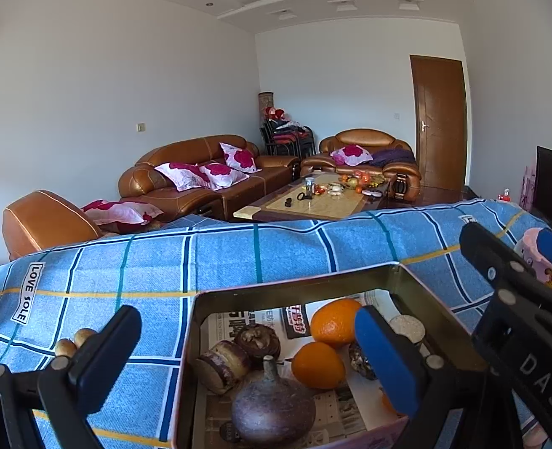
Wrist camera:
Q1. I'd like the distance from the camera to the spot at pixel (258, 286). Spell it out.
A1. twenty-two centimetres

Q2. how far the spot at pixel (324, 29) from the spot at pixel (444, 154)
Spell it out.
A2. two hundred eighty-three centimetres

Q3. Find the distance between the spot at pixel (304, 58) and the camera. Spell it out.
A3. three hundred seventy-one centimetres

Q4. How much distance separates the camera from the spot at pixel (324, 29)? Spell it out.
A4. three hundred thirty-nine centimetres

Q5. What's the camera's distance to the spot at pixel (85, 169)? Spell it out.
A5. one hundred eighty-one centimetres

